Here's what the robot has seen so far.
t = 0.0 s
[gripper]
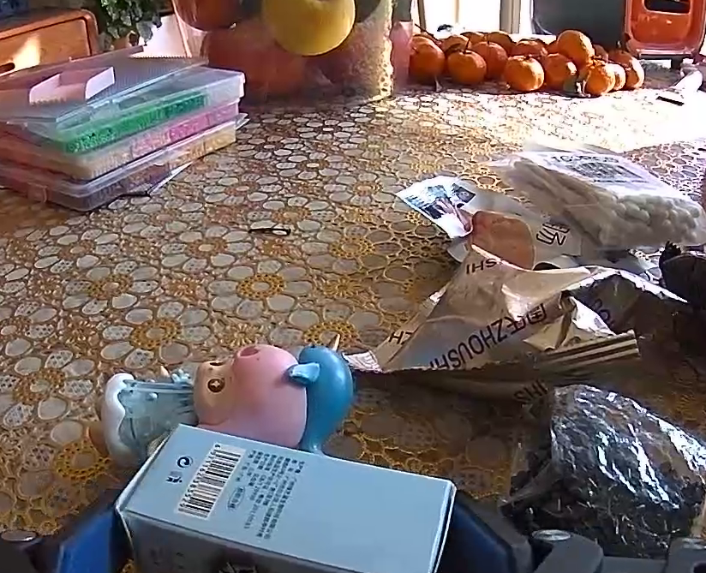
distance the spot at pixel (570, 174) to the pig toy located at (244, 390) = 17.3 centimetres
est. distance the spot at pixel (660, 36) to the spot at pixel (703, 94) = 9.1 centimetres
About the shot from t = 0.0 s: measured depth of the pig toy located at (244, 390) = 16.3 centimetres
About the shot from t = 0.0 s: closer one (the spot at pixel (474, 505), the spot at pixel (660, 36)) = The spot at pixel (474, 505)
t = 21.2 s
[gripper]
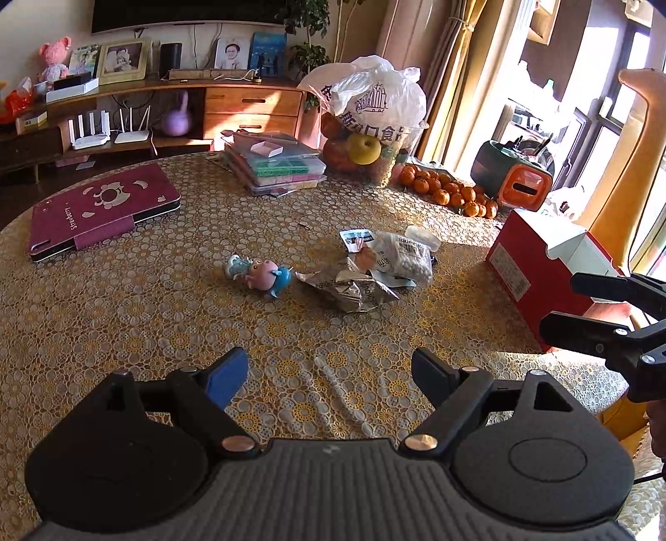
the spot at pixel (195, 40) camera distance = 125.7 centimetres
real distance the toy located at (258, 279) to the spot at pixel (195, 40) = 177.3 centimetres
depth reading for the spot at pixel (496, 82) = 125.0 centimetres
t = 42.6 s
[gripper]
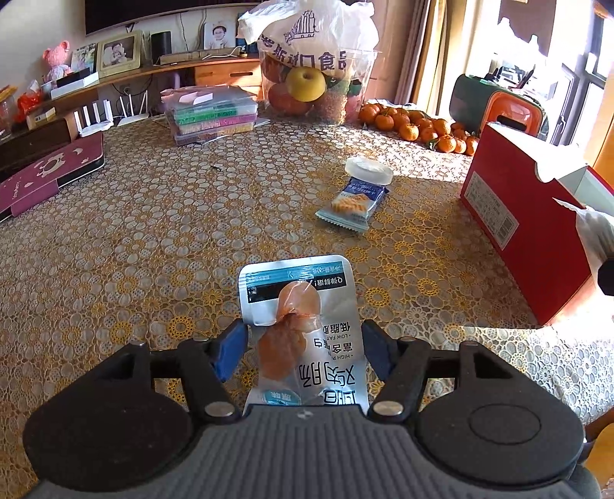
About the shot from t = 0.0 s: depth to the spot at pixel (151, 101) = 34.4 centimetres
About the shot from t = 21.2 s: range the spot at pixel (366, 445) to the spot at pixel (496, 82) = 183.6 centimetres
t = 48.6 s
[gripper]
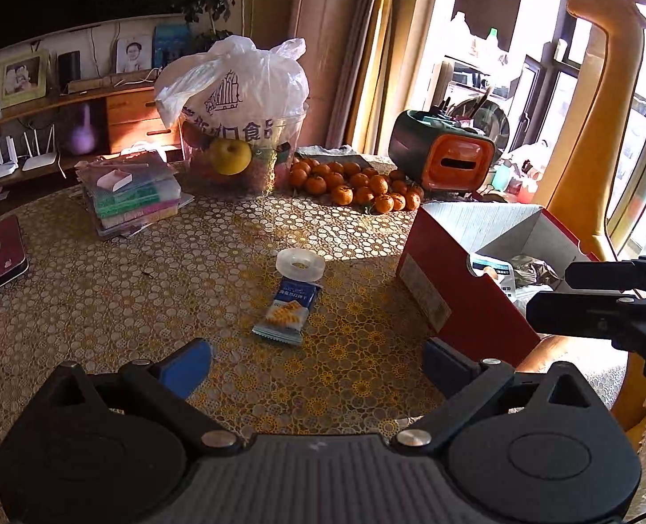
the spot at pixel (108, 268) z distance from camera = 35.2 centimetres
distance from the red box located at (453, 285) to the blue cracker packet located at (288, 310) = 17.2 centimetres
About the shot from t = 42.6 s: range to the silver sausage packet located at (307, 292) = 15.5 centimetres
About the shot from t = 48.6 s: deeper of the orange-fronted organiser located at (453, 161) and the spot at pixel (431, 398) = The orange-fronted organiser located at (453, 161)
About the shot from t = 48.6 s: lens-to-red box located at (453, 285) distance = 32.3 centimetres
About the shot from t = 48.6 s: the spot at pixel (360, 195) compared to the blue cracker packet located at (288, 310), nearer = The blue cracker packet located at (288, 310)
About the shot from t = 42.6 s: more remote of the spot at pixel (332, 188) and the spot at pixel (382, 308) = The spot at pixel (332, 188)
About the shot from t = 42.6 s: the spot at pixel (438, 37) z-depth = 102.3 centimetres
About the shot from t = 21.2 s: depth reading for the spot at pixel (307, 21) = 121.2 centimetres
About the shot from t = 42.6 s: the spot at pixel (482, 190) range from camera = 27.9 centimetres
